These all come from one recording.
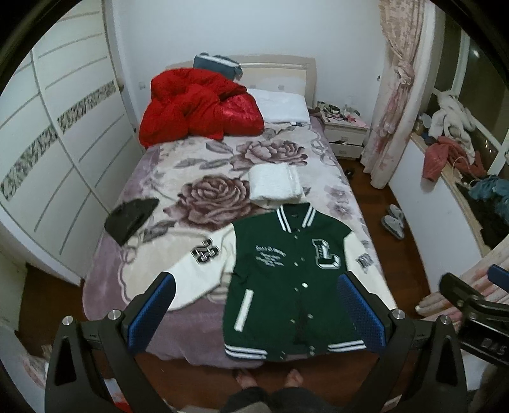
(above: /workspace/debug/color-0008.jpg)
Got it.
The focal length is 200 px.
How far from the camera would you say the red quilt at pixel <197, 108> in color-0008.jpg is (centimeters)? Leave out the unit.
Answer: 116.7
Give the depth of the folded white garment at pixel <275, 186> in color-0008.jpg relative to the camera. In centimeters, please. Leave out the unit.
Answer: 87.4
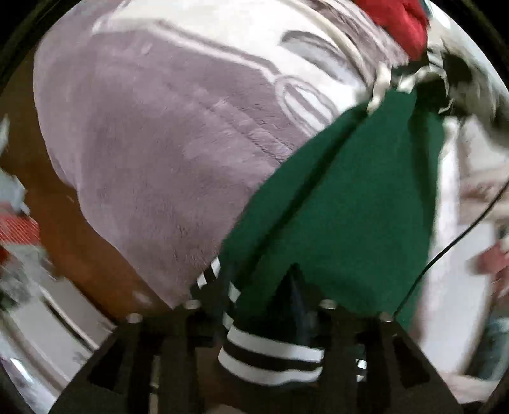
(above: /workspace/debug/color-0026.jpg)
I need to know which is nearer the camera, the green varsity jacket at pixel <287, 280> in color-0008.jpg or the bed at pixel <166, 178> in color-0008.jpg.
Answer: green varsity jacket
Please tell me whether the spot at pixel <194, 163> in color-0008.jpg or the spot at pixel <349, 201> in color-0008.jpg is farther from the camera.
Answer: spot at pixel <194, 163> in color-0008.jpg
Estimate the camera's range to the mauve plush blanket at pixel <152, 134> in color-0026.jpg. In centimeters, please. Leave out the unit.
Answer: 14.1
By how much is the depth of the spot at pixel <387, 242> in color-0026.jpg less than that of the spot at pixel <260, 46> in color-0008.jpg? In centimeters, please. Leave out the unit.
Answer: 107.9
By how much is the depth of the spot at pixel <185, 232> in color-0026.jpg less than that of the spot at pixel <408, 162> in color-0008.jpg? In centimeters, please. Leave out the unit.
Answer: 105.8
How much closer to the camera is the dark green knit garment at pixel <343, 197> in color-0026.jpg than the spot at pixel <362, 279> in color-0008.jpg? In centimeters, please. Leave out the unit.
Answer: 50.6
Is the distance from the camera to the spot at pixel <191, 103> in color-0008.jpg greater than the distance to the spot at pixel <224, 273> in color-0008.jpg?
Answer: yes
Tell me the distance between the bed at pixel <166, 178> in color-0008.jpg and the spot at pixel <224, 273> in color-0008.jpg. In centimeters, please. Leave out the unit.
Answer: 70.4
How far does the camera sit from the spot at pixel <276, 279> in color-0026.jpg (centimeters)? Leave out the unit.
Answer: 11.6
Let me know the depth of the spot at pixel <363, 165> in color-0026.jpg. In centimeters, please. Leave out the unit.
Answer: 14.3
